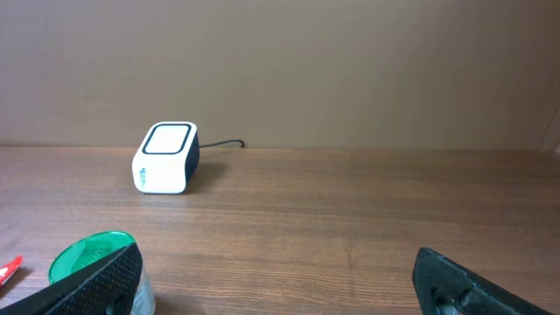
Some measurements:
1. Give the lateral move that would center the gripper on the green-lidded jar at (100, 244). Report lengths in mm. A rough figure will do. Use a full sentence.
To line the gripper up with the green-lidded jar at (100, 244), it needs to move 159 millimetres left.
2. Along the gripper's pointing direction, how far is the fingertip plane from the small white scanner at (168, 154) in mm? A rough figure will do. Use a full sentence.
The forward offset of the small white scanner at (168, 154) from the gripper's fingertips along the tool axis is 357 millimetres.
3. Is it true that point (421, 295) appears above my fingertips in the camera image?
No.
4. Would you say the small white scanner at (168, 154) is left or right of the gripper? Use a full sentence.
Relative to the end effector, the small white scanner at (168, 154) falls on the left.
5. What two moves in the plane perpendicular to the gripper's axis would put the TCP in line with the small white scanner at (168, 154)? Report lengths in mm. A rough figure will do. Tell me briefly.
The gripper should go 184 millimetres left and 121 millimetres down.
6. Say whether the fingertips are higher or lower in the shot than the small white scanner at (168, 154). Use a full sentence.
The fingertips are lower in the shot.
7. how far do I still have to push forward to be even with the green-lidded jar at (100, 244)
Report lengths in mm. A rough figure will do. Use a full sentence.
Along the gripper's pointing direction, the green-lidded jar at (100, 244) lies ahead of the fingertips by 122 millimetres.
